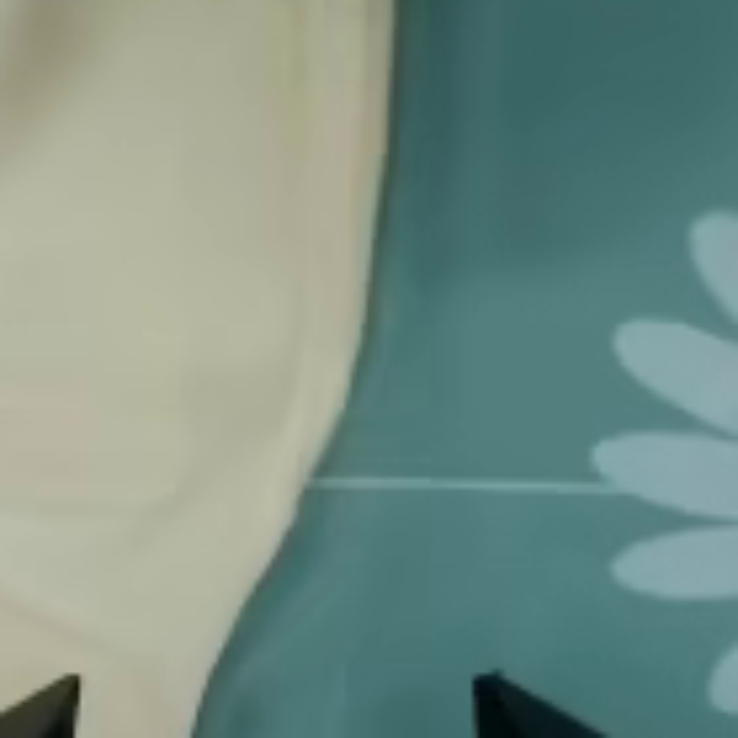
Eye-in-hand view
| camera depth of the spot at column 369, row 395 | 22.9 centimeters |
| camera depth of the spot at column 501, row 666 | 25.0 centimeters |
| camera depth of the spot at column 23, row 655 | 30.0 centimeters |
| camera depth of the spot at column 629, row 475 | 21.9 centimeters |
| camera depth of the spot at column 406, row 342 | 22.2 centimeters |
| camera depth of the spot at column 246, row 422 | 24.2 centimeters |
